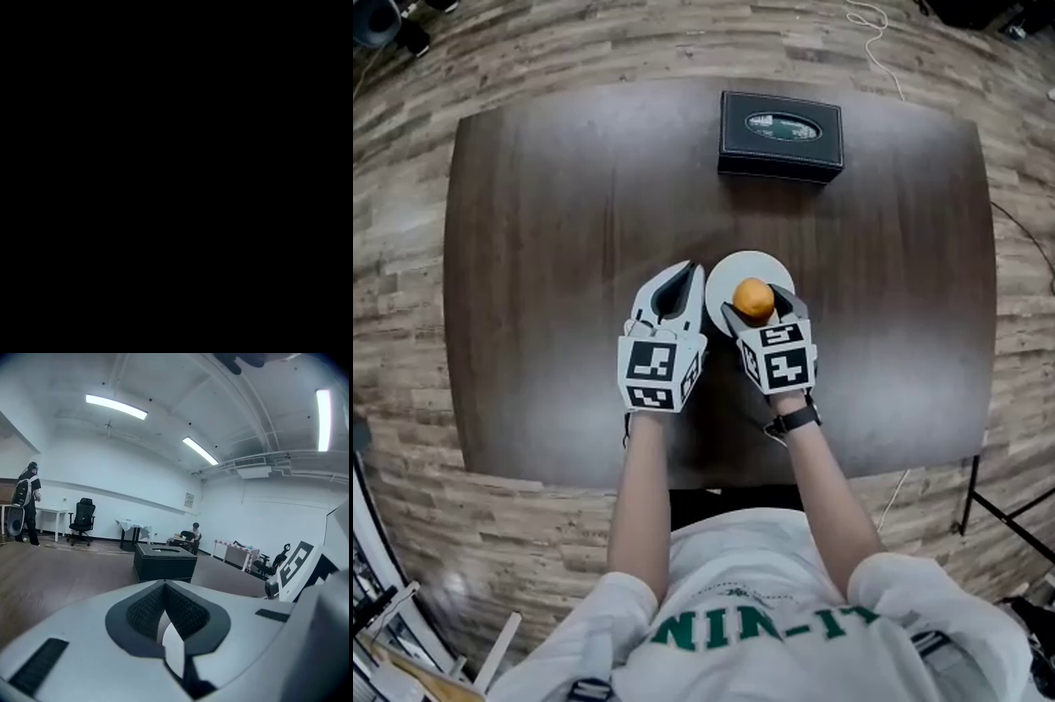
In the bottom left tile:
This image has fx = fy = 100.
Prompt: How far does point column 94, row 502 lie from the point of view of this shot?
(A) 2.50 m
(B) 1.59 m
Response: A

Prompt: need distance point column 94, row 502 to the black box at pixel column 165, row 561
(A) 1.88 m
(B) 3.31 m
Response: B

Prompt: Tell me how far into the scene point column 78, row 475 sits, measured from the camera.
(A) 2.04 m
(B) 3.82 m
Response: A

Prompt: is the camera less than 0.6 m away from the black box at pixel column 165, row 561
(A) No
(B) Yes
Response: B

